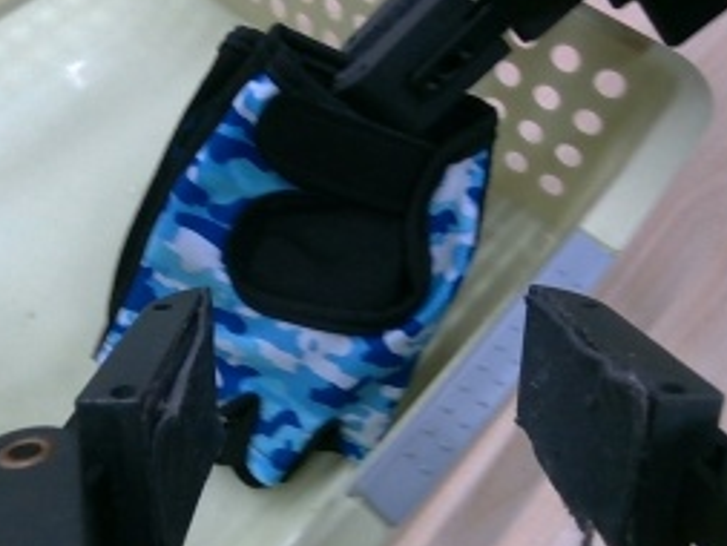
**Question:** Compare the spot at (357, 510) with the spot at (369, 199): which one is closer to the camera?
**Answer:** the spot at (357, 510)

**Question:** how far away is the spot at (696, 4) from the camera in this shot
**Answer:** 15.5 centimeters

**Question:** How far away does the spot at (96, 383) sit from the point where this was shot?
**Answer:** 7.1 centimeters

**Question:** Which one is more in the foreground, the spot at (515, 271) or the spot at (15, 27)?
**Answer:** the spot at (515, 271)

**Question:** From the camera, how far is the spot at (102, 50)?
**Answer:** 26.9 centimeters

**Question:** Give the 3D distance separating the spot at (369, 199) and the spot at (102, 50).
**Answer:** 18.1 centimeters

